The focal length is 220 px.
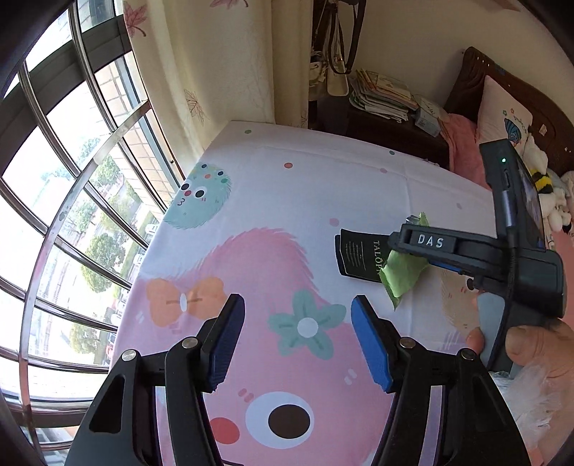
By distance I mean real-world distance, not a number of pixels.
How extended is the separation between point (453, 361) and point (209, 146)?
42.4 centimetres

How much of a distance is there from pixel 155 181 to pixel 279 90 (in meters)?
0.419

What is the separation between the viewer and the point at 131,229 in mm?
439

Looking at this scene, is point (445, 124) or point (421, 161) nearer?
point (421, 161)

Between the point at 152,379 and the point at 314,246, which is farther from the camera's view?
the point at 314,246

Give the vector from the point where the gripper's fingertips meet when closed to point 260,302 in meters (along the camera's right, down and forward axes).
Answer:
(-0.039, 0.028, 0.103)

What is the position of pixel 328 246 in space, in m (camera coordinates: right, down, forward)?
(0.039, 0.002, 0.266)

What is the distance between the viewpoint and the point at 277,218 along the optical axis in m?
0.281

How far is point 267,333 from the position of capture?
0.715 ft

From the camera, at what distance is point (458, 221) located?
29.3cm

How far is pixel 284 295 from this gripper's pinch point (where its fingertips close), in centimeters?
10.9

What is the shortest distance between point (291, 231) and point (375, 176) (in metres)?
0.167

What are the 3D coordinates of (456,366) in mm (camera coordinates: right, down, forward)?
(64, 48, 60)

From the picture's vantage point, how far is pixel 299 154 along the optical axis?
33.7 centimetres

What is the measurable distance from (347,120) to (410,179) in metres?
0.592

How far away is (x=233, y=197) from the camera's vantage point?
295mm

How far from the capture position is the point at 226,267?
0.250 metres

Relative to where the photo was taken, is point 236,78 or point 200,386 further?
point 236,78

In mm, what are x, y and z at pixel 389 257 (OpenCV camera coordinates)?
(93, 12, 205)

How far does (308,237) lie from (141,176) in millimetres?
470

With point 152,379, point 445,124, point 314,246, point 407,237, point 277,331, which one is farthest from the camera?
point 445,124

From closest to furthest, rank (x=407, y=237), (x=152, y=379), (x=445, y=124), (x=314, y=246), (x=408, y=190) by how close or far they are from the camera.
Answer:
(x=152, y=379) < (x=407, y=237) < (x=314, y=246) < (x=408, y=190) < (x=445, y=124)

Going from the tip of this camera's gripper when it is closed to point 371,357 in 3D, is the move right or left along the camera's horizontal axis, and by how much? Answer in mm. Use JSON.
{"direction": "right", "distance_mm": 34}

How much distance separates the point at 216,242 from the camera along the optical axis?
0.264m

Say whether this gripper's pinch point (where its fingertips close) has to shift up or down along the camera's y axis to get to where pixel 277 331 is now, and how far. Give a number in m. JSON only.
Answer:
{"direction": "down", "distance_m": 0.057}

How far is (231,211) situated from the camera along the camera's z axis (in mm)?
285

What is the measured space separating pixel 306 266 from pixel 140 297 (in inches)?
8.60
